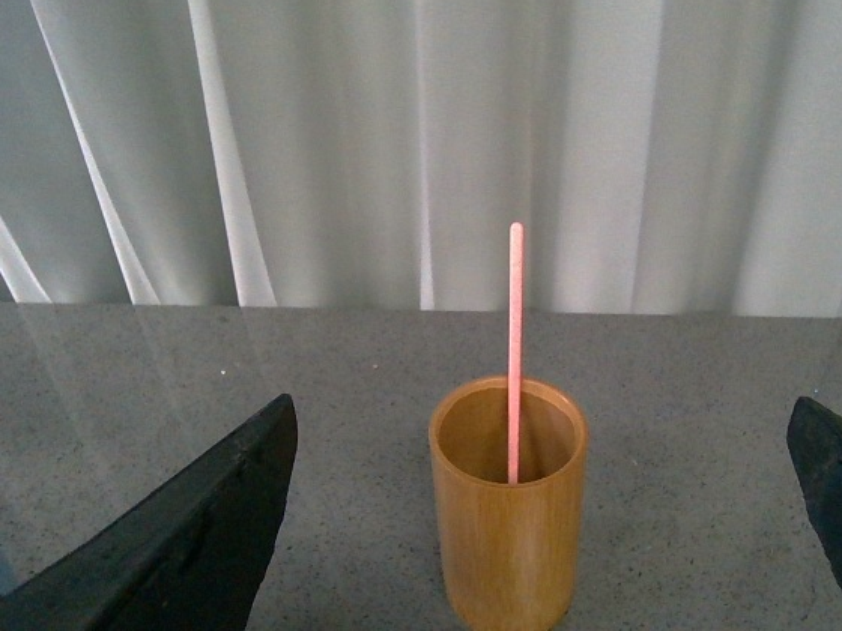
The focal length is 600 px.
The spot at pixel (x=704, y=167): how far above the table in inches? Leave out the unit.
6.4

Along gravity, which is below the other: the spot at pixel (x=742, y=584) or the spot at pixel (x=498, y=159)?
spot at pixel (x=742, y=584)

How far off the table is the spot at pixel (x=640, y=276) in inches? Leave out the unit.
1.8

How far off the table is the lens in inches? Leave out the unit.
14.1

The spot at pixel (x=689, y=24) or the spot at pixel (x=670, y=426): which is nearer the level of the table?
spot at pixel (x=670, y=426)

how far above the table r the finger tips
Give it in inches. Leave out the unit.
11.3

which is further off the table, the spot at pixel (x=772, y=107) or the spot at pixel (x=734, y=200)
spot at pixel (x=772, y=107)

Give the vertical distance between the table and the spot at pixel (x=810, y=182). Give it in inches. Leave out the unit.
5.9

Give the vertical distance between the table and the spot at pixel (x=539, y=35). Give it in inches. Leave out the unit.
11.0

